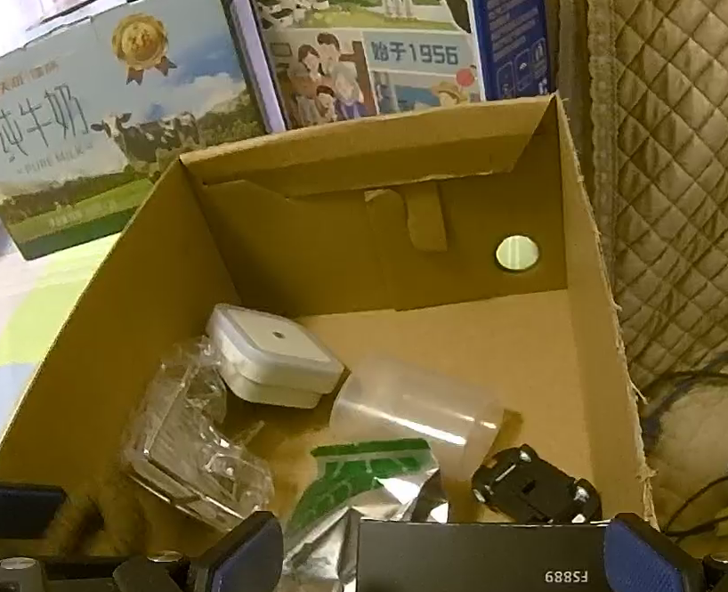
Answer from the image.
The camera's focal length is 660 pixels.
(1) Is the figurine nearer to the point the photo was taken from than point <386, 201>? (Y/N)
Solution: This photo doesn't show any figurine.
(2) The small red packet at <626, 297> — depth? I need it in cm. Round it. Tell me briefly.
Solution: I can't answer that: there isn't a small red packet in the photo.
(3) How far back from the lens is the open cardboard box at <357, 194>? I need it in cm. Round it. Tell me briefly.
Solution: The depth is 37 centimetres.
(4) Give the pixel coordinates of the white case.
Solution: <268, 354>
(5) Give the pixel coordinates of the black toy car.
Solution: <535, 488>
